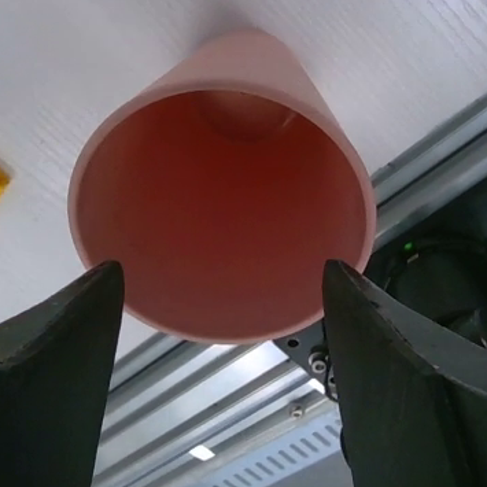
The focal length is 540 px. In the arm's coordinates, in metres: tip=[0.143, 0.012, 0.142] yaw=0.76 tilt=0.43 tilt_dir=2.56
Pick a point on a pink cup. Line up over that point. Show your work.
Pink cup: at (221, 210)
Spot straight below the gripper: (251, 118)
Offset right in the picture ~ -0.009 m
Offset up in the picture ~ -0.021 m
Picture right, in the arm's axes = (cos(yaw), sin(yaw)) = (cos(0.76), sin(0.76)) = (0.725, 0.689)
Picture up, in the arm's axes = (-sin(yaw), cos(yaw)) = (-0.689, 0.725)
Move = offset right * picture right + offset up * picture up = -0.009 * (0.725, 0.689) + (-0.021) * (-0.689, 0.725) = (0.008, -0.021) m
Target = tip + move = (0.143, 0.012) + (0.008, -0.021) = (0.151, -0.009) m
Distance to move = sqrt(0.008**2 + (-0.021)**2) = 0.022 m
Lined up already (within 0.02 m)? 0.022 >= 0.02, so no
